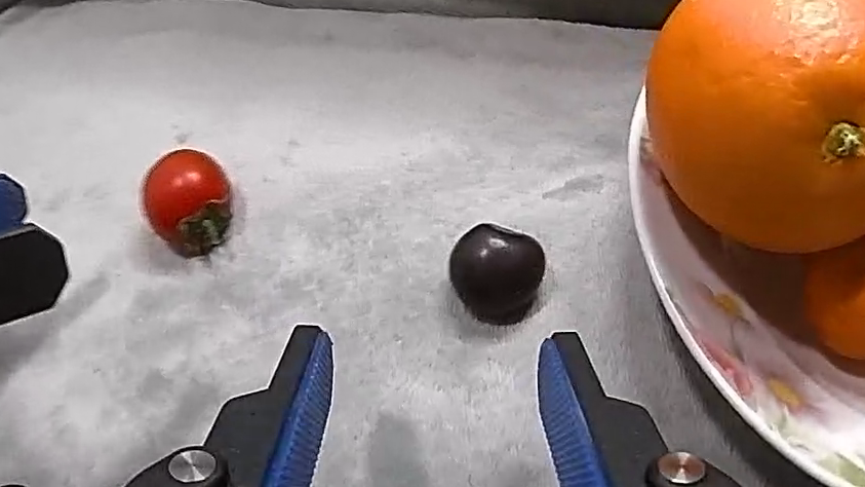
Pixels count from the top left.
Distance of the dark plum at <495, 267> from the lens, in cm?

approximately 15.8 cm

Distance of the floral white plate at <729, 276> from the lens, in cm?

approximately 13.7 cm

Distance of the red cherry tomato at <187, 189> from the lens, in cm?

approximately 18.9 cm

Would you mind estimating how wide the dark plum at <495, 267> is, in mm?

approximately 24 mm

